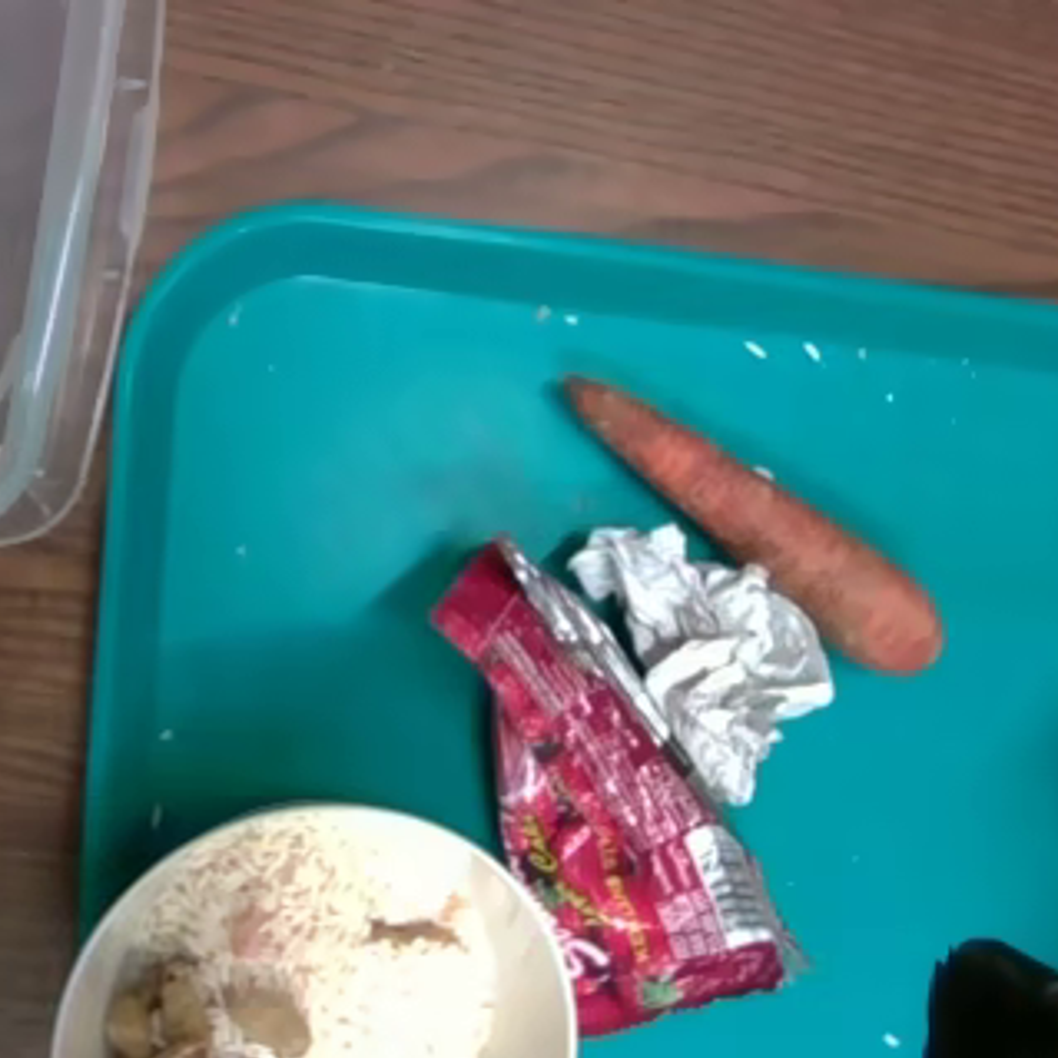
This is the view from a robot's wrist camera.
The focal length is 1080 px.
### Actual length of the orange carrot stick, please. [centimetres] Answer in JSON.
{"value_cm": 12.0}

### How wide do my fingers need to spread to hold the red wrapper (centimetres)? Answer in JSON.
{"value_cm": 5.0}

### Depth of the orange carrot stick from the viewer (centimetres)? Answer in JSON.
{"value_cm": 28.1}

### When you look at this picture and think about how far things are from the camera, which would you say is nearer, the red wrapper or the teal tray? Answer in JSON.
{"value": "red wrapper"}

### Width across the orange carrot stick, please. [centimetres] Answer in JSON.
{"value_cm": 2.0}

